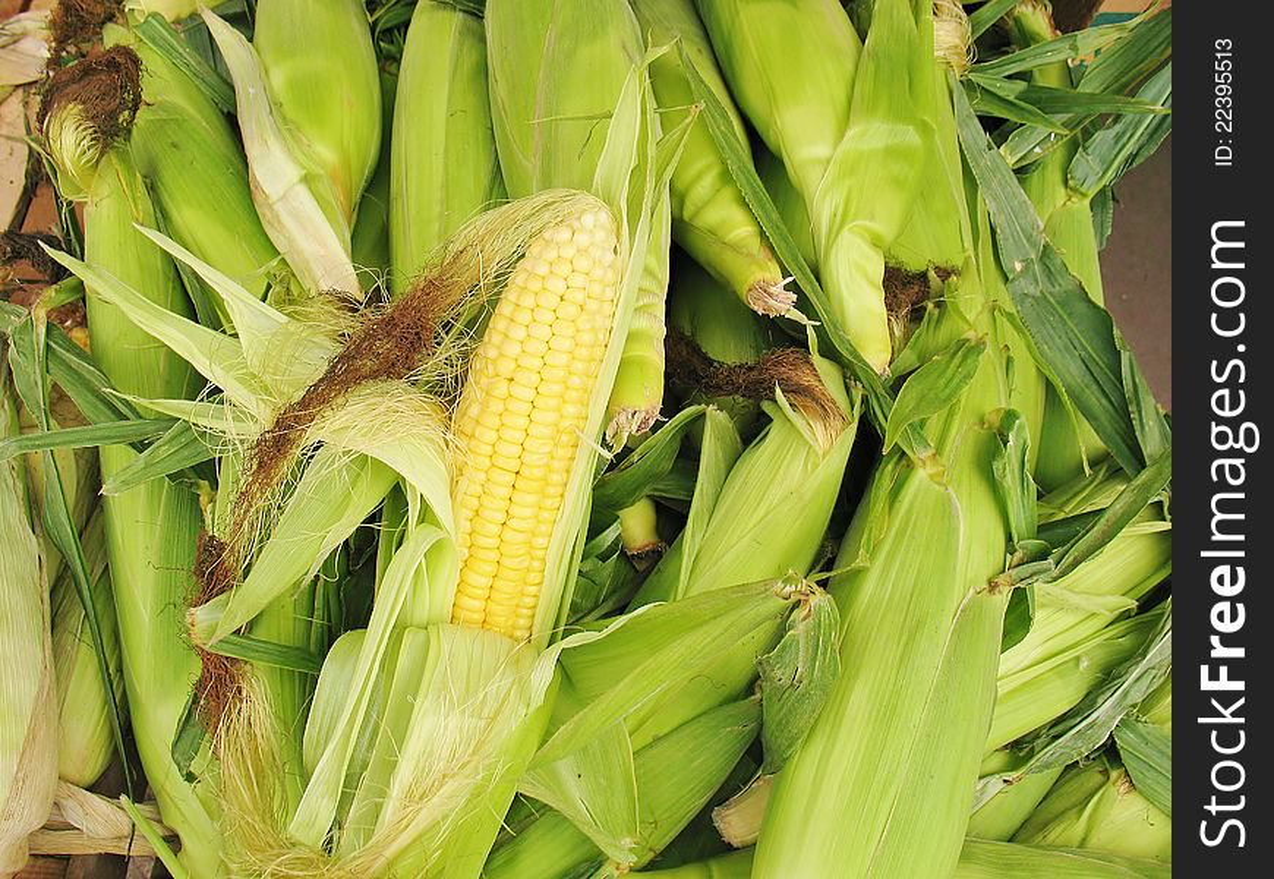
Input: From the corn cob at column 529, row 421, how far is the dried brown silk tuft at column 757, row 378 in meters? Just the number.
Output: 0.105
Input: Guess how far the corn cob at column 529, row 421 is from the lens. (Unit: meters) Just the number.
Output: 0.462
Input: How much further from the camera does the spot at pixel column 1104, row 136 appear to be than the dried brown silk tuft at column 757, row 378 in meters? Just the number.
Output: 0.097
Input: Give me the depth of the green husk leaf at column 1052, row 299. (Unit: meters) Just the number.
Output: 0.555
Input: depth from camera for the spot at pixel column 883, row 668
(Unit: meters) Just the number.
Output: 0.495
